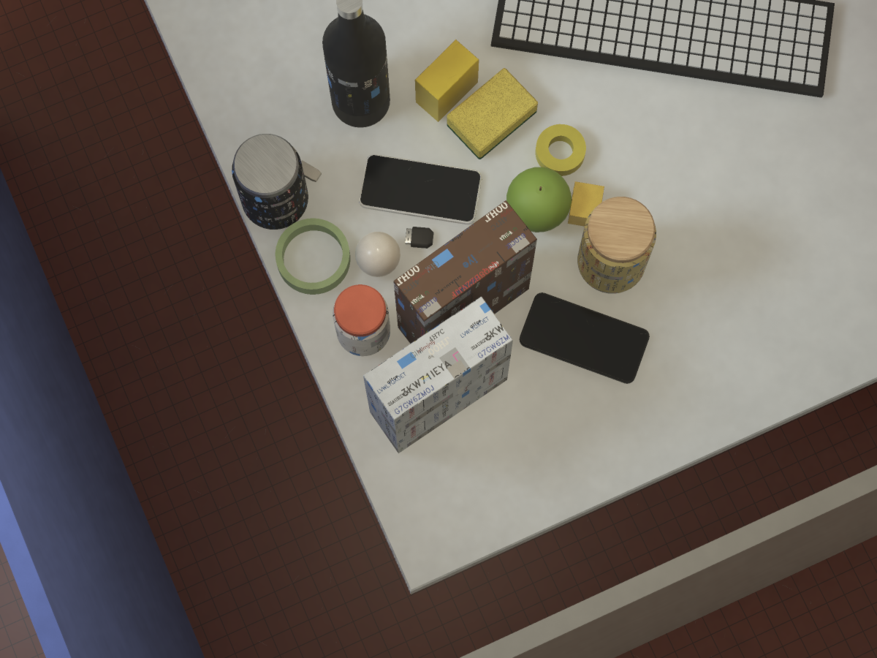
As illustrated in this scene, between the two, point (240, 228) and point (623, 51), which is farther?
point (240, 228)

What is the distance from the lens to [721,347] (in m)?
2.286

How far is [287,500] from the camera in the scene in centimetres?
289.8

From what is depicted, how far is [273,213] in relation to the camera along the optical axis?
2.259 meters

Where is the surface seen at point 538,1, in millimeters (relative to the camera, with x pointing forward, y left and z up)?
(2386, -131, 428)

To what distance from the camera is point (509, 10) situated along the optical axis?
238.4cm

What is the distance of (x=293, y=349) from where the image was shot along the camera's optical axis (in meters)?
2.960

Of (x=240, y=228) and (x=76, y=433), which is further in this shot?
(x=240, y=228)

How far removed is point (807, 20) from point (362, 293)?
70.0cm

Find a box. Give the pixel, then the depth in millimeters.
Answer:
(467, 273), 2091 millimeters

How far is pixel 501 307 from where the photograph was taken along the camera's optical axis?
2290 mm

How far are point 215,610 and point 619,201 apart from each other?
3.463ft

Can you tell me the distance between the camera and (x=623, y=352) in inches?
89.61

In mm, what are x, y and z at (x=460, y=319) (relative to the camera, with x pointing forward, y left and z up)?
(2087, -25, 11)

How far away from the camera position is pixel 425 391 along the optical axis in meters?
2.065

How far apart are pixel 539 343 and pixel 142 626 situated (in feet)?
1.959

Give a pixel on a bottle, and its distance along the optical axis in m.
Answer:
[357, 66], 2.174 m

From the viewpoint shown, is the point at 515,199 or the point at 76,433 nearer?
the point at 515,199

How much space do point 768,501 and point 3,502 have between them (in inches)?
61.37
